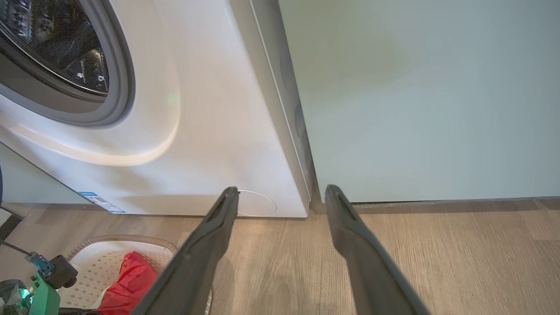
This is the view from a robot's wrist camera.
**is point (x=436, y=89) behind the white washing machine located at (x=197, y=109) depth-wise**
No

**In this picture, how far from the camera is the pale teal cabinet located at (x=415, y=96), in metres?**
Close to 0.217 metres.

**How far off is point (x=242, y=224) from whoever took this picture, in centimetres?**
Depth: 51.9 centimetres.

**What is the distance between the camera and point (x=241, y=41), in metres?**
I'd estimate 0.194 metres.

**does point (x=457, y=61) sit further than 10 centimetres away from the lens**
Yes

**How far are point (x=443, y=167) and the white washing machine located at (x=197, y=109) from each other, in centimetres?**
I get 33.9 centimetres.

